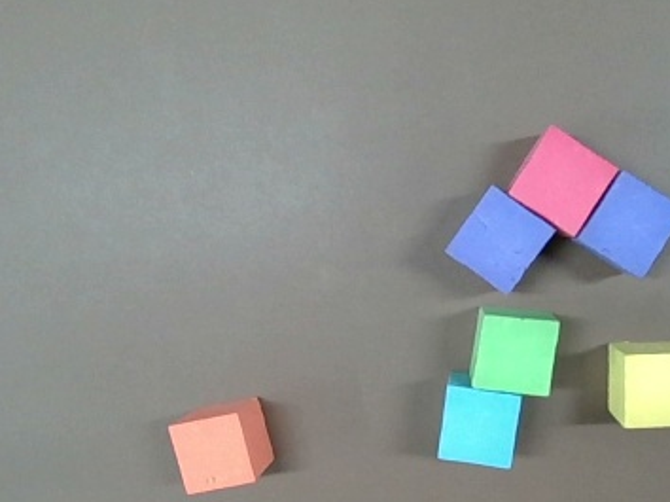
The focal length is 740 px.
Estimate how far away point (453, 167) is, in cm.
60.6
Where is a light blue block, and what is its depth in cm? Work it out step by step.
Pixel: (477, 436)
Edges: (444, 415), (517, 426)
Size in the image = √((517 − 444)² + (426 − 415)²) = 74 px
Real size ≈ 5.8 cm
Depth = focal length × real size ÷ size in the image = 740 × 5.8 ÷ 74 = 58.0 cm
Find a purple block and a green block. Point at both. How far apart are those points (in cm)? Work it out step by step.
Purple block: at (504, 237), depth ≈ 55.6 cm
Green block: at (515, 341), depth ≈ 56.8 cm
Difference in the image plane ≈ 7.9 cm
Depth difference = 56.8 − 55.6 = 1.2 cm
Straight-line distance = √(difference in the image plane² + depth difference²) = √(7.9² + 1.2²) = 8.0 cm
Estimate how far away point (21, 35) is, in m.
0.603
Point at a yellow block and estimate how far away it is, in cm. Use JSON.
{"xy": [655, 389], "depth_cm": 56.9}
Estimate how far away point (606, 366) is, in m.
0.628
